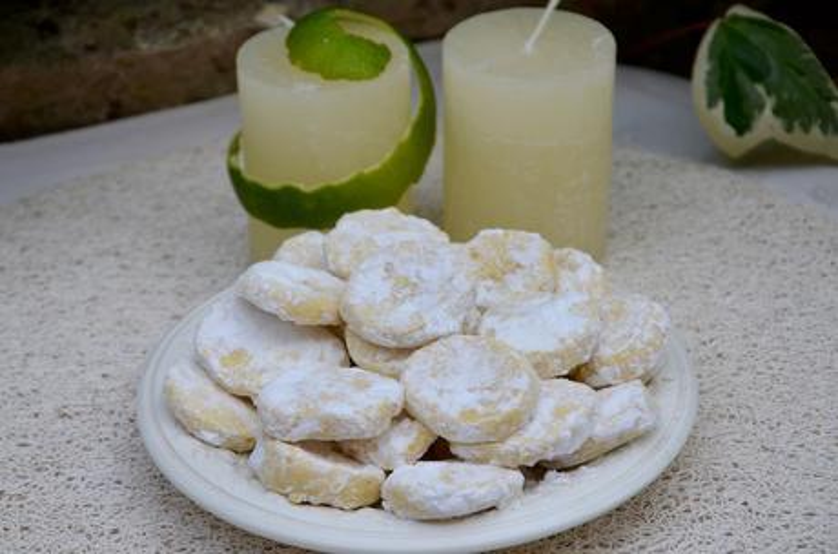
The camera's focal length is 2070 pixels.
What's the spatial distance between point <567, 81> and the powdered sugar cookie located at <257, 345>? Tell me briefly.
=> About 6 inches, straight-line.
Give me the depth of the pale yellow candle located at <529, 126>. Tell me briefly.
=> Depth: 27 inches.
How far back is point <634, 84> relative to point <567, 81>, as seen by the camera? Tell me briefly.
=> Looks like 8 inches.
Out of point <784, 316> and point <71, 68>, which one is the farther away? Tell me briefly.
=> Point <71, 68>, by depth.
The powdered sugar cookie located at <257, 345> — depth? Tell me briefly.
=> I'd say 24 inches.
Point <784, 316> to the pale yellow candle located at <529, 126>, how far? Tell me briefly.
=> It's about 4 inches.
how far away is point <71, 68> from point <634, 84>
Tell me briefly.
=> About 9 inches.
